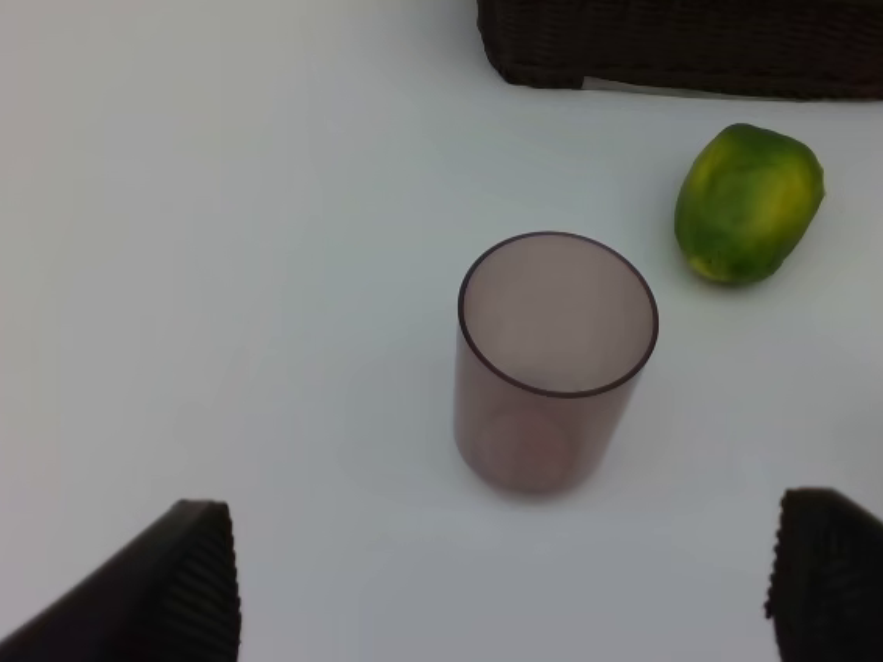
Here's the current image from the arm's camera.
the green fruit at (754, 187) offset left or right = 12.2 centimeters to the right
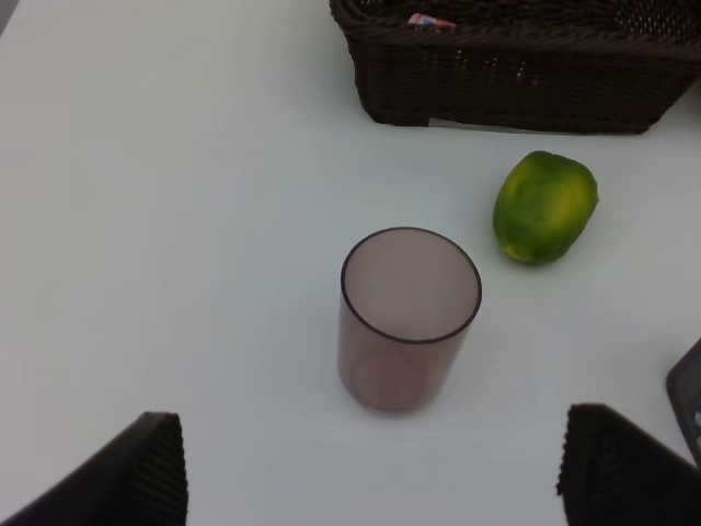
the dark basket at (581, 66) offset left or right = 15.9 centimeters to the right
